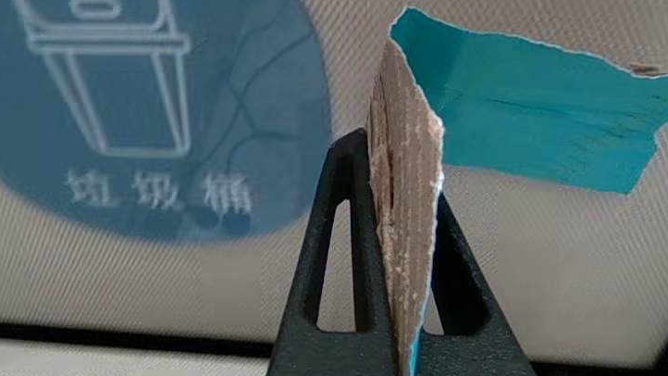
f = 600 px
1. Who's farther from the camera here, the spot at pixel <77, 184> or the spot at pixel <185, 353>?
the spot at pixel <185, 353>
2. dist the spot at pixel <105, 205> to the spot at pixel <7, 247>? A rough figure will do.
34 millimeters
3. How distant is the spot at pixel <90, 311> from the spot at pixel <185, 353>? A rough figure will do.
36 millimeters
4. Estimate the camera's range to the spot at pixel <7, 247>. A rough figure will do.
182 millimeters
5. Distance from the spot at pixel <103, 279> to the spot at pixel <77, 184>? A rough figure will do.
33 millimeters
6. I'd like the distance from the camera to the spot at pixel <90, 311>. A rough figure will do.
200 millimeters
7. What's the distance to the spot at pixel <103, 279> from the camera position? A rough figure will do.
189 millimeters
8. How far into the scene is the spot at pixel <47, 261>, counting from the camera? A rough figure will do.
185 millimeters
